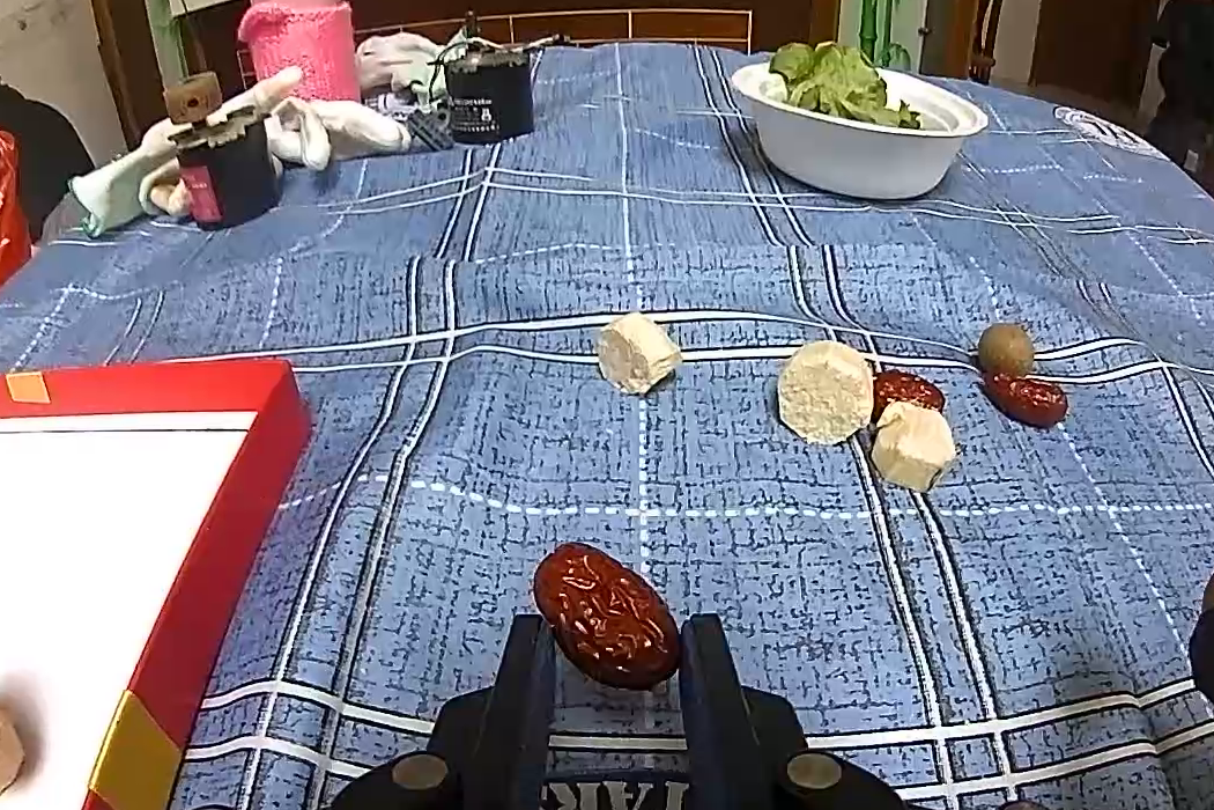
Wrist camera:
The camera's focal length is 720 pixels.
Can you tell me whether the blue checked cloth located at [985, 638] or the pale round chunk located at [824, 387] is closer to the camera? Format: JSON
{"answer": "blue checked cloth"}
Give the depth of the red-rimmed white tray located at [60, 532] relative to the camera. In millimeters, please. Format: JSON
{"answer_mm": 185}
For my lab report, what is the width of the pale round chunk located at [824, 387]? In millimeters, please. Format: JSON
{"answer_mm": 29}
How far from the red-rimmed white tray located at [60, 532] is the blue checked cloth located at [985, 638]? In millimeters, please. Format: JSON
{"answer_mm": 284}
